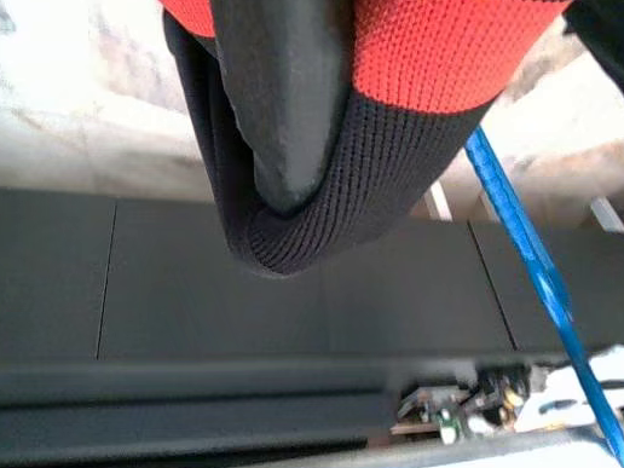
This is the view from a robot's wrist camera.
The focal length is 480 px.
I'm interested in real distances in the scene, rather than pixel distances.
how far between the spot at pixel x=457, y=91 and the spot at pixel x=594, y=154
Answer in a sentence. The distance is about 145.1 cm.
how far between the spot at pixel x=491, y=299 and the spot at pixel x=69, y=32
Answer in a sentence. The distance is about 89.4 cm.
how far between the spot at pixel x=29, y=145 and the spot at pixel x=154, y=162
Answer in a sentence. The distance is about 22.7 cm.
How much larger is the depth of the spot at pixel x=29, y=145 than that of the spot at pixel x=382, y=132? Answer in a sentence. That's about 86.1 cm.
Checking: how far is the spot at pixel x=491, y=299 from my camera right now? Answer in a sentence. Its depth is about 95.7 cm.
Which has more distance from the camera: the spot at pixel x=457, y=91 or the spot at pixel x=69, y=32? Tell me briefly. Probably the spot at pixel x=69, y=32.
